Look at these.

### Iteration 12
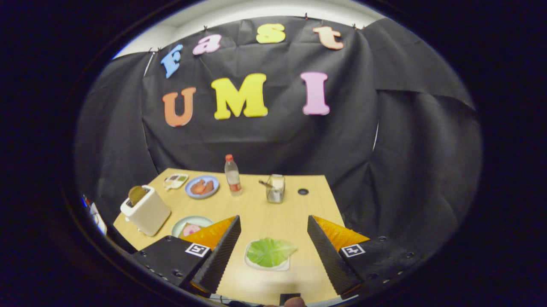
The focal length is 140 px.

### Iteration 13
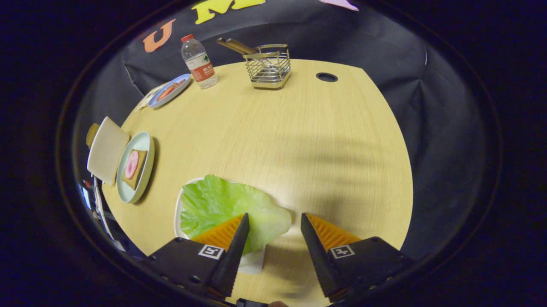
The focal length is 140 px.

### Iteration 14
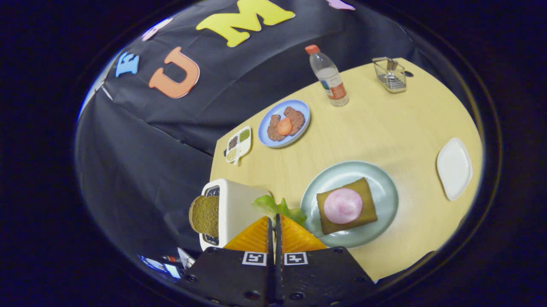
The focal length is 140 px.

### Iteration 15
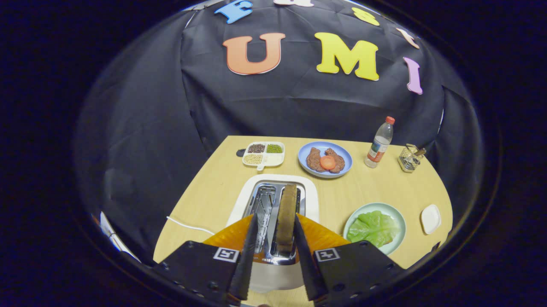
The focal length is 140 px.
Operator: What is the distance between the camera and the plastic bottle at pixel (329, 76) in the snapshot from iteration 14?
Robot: 0.281 metres
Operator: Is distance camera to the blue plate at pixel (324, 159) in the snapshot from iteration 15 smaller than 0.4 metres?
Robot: no
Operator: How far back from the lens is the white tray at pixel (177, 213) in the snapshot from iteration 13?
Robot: 0.150 metres
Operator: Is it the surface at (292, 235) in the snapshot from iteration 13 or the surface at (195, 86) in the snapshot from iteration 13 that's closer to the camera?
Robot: the surface at (292, 235) in the snapshot from iteration 13
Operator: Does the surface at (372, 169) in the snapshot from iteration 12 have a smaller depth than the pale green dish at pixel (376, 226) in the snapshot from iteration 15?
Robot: no
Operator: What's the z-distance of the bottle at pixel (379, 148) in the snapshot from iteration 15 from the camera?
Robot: 0.406 metres
